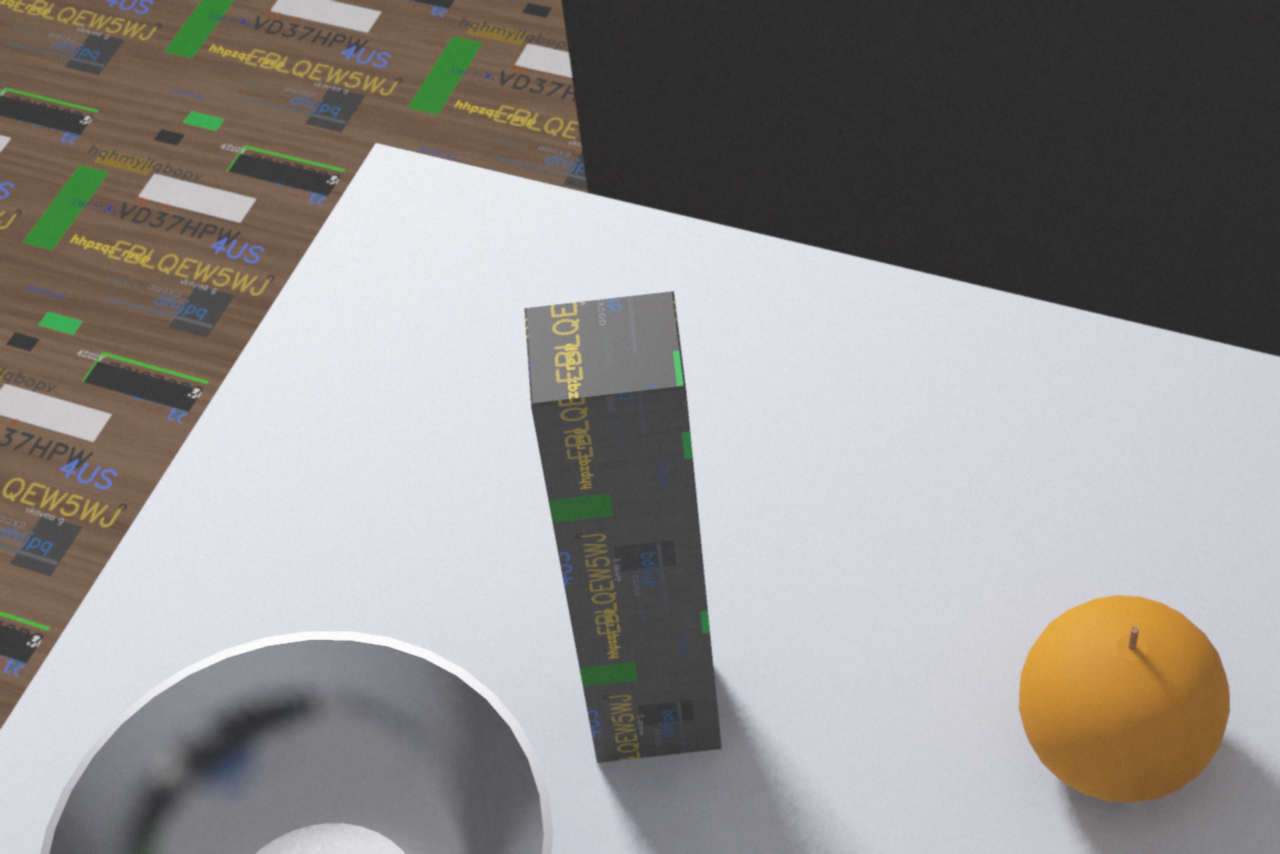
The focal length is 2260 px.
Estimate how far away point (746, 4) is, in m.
1.129
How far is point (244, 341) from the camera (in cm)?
185.3
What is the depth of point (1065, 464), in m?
0.849
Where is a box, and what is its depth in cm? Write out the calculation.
Location: (626, 519)
Opposite edges: (555, 536), (698, 519)
Apparent size = √((698 − 555)² + (536 − 519)²) = 144 px
True size ≈ 4.3 cm
Distance from the camera = focal length × true size ÷ apparent size = 2260 × 4.3 ÷ 144 = 67.5 cm
